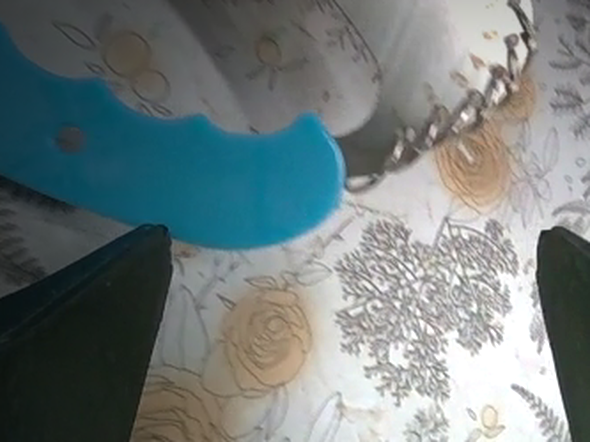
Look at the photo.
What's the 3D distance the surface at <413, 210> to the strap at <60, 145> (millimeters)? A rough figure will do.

about 117 millimetres

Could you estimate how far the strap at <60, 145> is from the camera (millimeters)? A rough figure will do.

about 146 millimetres

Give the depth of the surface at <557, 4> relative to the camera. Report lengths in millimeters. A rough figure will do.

about 291 millimetres

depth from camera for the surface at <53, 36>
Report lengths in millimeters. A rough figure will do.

about 166 millimetres

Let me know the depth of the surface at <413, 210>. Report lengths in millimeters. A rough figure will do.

about 224 millimetres

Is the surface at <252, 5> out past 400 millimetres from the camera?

no

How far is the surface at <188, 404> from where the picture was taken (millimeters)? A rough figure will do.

about 173 millimetres

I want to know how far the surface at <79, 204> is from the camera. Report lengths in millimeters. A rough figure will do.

about 149 millimetres

